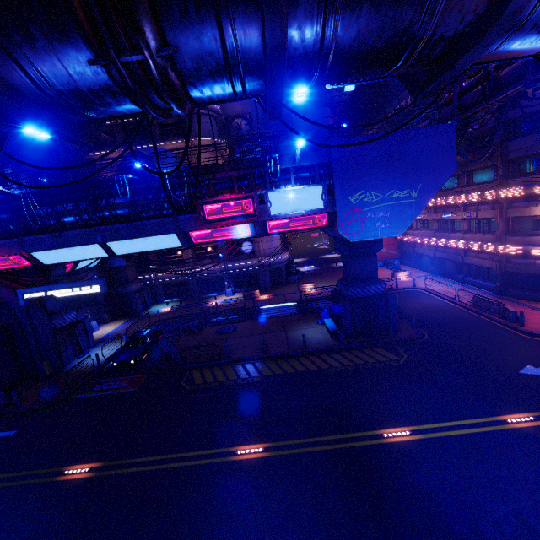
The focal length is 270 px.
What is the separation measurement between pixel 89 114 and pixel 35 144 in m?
42.3

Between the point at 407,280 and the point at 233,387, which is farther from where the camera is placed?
the point at 407,280

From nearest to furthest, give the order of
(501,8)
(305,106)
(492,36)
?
(501,8)
(492,36)
(305,106)

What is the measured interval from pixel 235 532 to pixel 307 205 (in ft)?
49.0

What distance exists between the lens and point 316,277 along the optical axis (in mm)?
42125

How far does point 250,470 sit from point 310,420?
3.52m

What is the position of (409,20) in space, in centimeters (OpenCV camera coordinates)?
(99, -177, 191)

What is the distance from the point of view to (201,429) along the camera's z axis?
13102 millimetres

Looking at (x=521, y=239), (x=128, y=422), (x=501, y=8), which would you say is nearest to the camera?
(x=501, y=8)

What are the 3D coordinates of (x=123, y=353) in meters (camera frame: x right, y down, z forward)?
(-11.21, 6.36, 20.67)

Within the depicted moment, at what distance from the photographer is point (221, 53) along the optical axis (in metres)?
1.97

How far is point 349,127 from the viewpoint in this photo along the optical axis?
456cm

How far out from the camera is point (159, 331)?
24.5 metres

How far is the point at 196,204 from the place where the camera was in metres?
16.2

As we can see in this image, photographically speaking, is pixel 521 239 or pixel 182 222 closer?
pixel 182 222

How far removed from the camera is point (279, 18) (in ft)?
5.26

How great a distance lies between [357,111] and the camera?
26.7 metres

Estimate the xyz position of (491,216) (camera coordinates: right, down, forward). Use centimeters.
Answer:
(2011, -486, 2452)

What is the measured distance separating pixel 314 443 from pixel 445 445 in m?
5.05

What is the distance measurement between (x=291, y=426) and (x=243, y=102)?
47748 millimetres

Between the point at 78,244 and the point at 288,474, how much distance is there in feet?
57.0

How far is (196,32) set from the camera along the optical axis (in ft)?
6.02

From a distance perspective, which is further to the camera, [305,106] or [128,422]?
[305,106]
